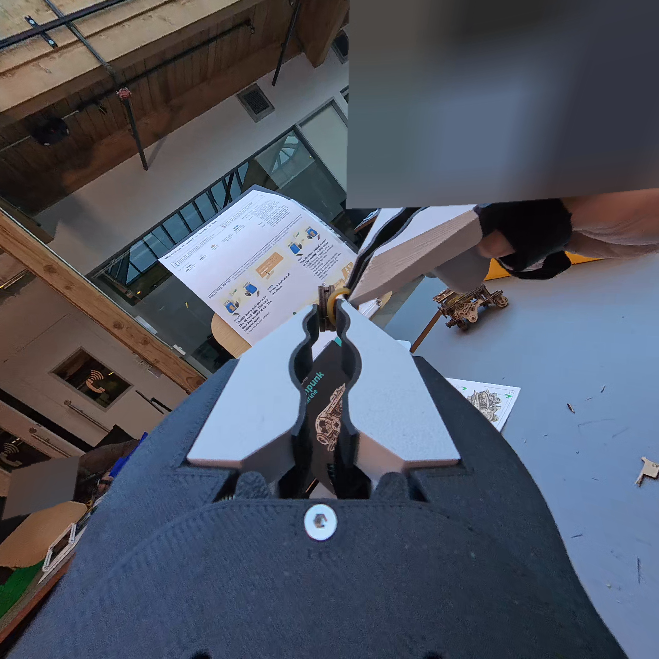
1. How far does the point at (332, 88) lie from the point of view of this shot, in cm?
approximately 476 cm
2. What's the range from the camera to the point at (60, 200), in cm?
approximately 320 cm
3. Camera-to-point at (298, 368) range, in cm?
approximately 10 cm
